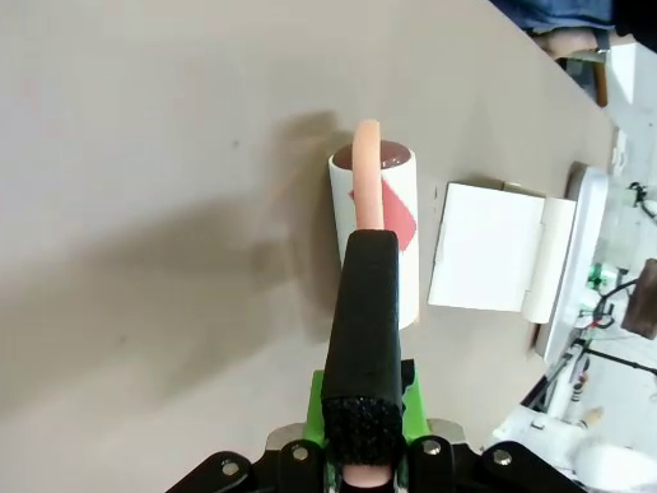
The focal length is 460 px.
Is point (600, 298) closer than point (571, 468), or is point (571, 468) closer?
point (571, 468)

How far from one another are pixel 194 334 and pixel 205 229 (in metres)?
0.05

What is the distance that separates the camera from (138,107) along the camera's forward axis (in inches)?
6.36

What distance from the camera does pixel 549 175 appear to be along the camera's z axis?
22.90 inches

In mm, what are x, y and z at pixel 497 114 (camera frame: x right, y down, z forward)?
(159, -125, 404)

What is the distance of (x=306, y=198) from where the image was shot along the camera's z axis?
0.794ft

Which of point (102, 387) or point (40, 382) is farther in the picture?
point (102, 387)

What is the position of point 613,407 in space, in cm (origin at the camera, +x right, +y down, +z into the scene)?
(234.6, 131.9, 315.1)

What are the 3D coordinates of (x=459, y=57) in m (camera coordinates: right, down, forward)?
(0.101, -0.146, 0.329)

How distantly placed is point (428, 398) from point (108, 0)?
427mm

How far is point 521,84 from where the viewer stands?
17.33 inches

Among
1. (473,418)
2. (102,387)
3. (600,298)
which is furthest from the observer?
(600,298)

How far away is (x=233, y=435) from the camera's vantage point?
0.24 meters

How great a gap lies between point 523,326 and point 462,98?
44.3cm

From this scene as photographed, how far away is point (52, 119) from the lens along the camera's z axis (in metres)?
0.14

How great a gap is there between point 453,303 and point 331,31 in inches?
9.56

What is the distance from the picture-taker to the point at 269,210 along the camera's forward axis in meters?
0.23

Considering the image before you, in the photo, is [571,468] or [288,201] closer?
[288,201]

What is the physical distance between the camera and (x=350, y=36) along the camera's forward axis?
237mm

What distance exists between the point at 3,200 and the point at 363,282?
0.412 ft

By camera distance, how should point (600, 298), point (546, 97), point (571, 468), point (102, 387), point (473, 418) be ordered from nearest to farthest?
point (102, 387) < point (546, 97) < point (473, 418) < point (571, 468) < point (600, 298)

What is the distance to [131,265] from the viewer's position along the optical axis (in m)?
0.18

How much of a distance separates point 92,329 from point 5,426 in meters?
0.06
